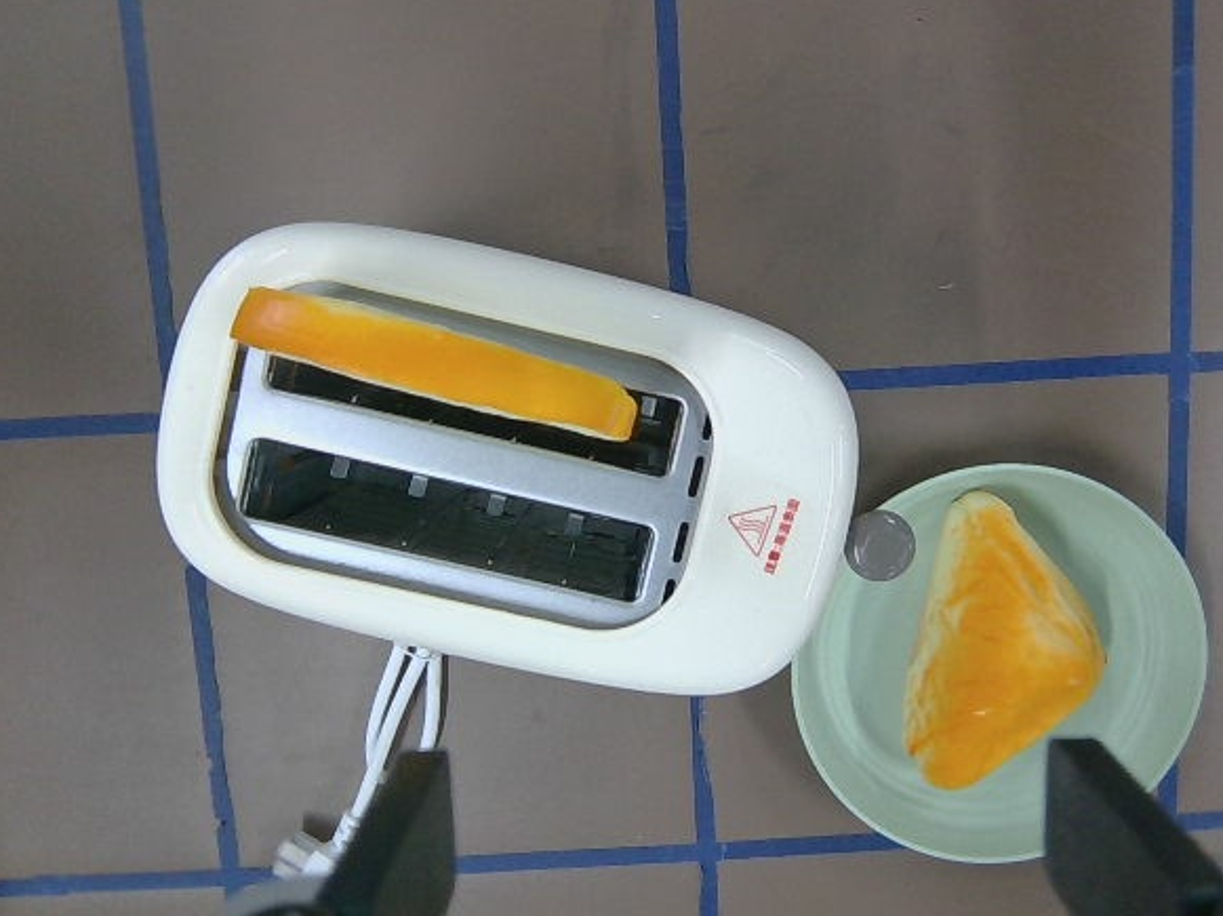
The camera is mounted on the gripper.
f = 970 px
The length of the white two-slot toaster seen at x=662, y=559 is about 8.7 inches.
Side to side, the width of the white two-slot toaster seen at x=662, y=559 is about 5.0 inches.
